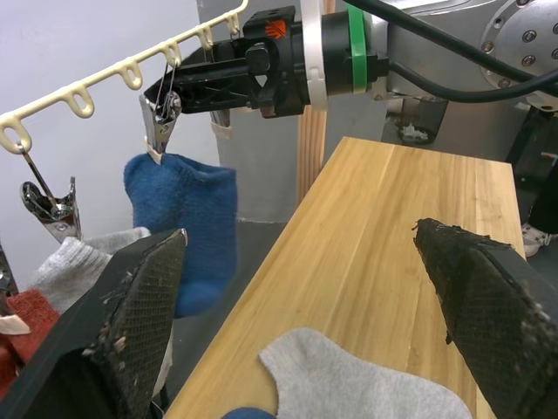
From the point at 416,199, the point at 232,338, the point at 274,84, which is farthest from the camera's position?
the point at 416,199

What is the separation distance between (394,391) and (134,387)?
0.885 feet

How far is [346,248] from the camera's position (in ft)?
1.358

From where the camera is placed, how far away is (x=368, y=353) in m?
0.308

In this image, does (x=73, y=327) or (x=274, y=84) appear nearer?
(x=73, y=327)

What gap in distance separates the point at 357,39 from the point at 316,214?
0.999ft

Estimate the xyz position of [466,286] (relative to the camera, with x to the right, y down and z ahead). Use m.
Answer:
(0.044, 0.018, 0.080)

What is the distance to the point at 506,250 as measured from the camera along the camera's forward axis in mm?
75

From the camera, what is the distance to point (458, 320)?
0.274 ft

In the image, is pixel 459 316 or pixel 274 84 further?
pixel 274 84

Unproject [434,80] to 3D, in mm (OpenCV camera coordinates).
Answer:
(86, -69, 186)

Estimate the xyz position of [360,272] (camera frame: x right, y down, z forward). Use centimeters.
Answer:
(9.3, 7.0, 38.3)

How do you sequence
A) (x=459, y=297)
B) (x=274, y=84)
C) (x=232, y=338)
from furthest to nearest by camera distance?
1. (x=232, y=338)
2. (x=274, y=84)
3. (x=459, y=297)

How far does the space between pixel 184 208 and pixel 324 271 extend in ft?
0.620

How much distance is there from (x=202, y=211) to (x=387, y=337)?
0.205m

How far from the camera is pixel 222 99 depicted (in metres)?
0.198

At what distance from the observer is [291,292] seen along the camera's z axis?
1.200 feet

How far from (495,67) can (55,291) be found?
0.715 ft

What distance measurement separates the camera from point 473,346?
7.8 cm

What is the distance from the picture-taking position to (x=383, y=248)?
412 millimetres

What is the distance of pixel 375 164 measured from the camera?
0.563 m

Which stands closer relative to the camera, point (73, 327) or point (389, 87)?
point (73, 327)

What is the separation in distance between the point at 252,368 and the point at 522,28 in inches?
11.71
